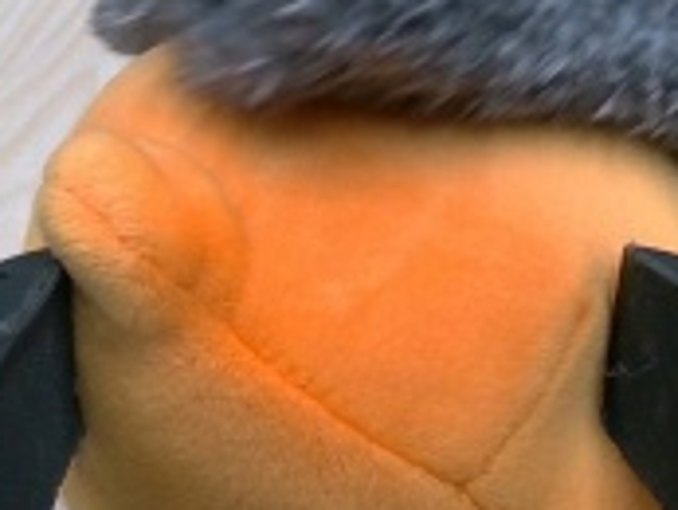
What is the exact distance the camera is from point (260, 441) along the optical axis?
0.08 meters

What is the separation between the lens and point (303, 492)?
82mm

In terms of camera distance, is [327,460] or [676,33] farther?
[676,33]

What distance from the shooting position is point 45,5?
32.7 centimetres

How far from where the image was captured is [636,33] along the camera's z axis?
0.391ft

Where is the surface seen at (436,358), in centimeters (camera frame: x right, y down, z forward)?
(1.0, 1.0, 8.7)

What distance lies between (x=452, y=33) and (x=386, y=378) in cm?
4.6

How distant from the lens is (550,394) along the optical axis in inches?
3.41

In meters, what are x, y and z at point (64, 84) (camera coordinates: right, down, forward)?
(-0.097, -0.060, 0.294)

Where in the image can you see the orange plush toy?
[362,366]

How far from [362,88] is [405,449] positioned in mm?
47

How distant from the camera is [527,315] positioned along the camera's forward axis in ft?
0.29

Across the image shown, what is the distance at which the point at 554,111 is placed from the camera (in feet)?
0.36

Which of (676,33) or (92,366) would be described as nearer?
(92,366)

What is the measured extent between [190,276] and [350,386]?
0.064 ft

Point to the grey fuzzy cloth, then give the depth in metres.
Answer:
[617, 29], 0.119 metres

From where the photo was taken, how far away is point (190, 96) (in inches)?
3.79

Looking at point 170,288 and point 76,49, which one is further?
point 76,49
